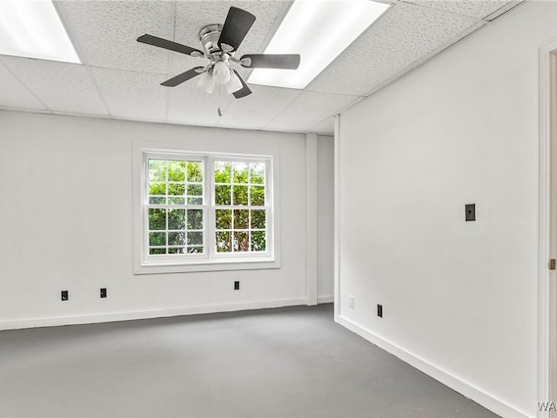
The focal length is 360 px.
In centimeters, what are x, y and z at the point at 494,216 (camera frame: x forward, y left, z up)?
(224, -131, -5)

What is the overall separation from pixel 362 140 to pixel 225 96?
1405 millimetres

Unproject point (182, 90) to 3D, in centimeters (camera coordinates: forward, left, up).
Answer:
(327, 87, 107)

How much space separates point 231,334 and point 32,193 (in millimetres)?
2637

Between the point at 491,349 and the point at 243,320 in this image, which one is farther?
the point at 243,320

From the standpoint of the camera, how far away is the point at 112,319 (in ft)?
13.5

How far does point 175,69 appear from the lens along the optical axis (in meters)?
2.80

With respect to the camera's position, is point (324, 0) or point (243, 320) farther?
point (243, 320)

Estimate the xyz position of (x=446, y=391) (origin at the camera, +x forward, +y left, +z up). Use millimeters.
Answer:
(2505, -1141, -1235)

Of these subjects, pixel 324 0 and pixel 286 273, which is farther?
pixel 286 273

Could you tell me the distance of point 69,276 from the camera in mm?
4004

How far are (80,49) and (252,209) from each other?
9.47ft

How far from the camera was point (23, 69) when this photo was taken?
2.76 m

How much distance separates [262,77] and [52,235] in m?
2.90

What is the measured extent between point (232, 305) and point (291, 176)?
186cm

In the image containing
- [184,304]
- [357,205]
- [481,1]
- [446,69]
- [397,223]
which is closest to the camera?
[481,1]

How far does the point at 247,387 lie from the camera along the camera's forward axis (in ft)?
8.33

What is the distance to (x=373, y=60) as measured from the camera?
8.87 feet

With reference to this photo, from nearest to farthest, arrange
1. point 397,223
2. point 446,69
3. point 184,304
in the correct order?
1. point 446,69
2. point 397,223
3. point 184,304

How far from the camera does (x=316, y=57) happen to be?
8.86 feet

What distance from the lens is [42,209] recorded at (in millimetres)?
3934

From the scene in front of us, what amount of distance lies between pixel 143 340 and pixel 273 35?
292cm

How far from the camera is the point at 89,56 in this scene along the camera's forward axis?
2542 mm
